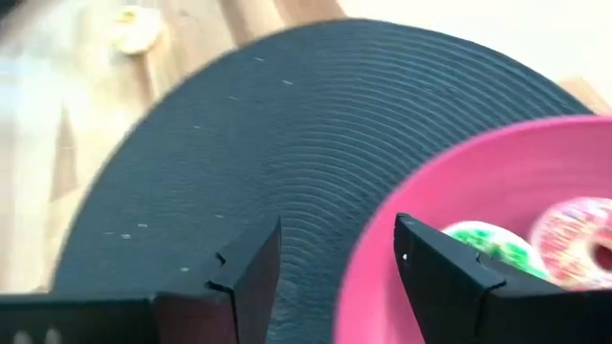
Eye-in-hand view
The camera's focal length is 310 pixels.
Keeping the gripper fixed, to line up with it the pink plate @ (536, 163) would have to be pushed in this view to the left.
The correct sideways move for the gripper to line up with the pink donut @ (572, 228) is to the right.
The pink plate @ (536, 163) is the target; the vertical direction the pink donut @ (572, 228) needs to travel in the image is up.
